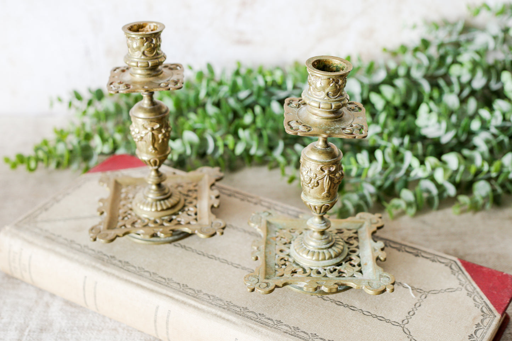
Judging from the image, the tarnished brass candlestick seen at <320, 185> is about sixteen centimetres long.
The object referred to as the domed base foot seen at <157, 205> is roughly four centimetres long.
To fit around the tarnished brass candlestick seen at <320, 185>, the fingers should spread eight centimetres.
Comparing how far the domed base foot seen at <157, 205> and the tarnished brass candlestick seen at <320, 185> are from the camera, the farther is the domed base foot.
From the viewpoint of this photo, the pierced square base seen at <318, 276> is fifty-four centimetres away.
